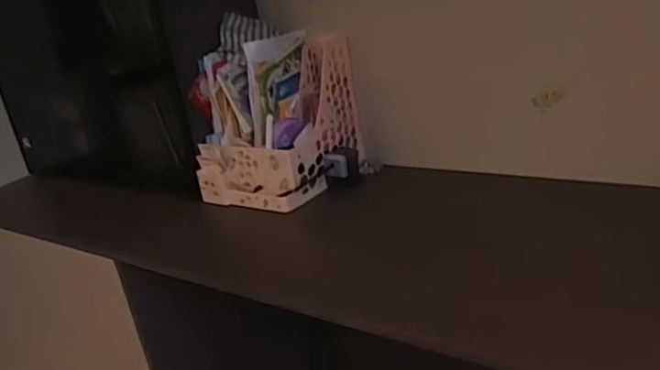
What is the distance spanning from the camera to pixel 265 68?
4.016 feet

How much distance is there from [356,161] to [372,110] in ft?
0.469

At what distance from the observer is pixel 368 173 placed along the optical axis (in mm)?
1349

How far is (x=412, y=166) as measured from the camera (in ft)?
4.625

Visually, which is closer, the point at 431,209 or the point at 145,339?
the point at 145,339

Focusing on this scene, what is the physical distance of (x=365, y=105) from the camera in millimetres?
1415

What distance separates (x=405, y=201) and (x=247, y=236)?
366 millimetres

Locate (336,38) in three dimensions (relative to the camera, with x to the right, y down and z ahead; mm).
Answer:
(15, -312, 1300)

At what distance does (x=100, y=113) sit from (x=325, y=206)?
648mm

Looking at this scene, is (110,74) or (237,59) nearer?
(237,59)

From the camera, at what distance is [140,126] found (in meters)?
1.499

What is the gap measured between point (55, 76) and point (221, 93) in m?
0.525

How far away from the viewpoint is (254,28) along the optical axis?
139.1 cm

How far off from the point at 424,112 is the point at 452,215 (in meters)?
0.252

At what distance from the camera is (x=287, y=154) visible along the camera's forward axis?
1.219m

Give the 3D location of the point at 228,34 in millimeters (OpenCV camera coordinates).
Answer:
(-224, -334, 1358)

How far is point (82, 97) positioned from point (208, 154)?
470 millimetres

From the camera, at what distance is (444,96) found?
1383 millimetres

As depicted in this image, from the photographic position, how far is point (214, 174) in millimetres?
1300

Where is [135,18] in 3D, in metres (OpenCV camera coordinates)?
(-0.462, -0.395, 1.457)

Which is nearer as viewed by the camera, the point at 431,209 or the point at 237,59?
the point at 237,59
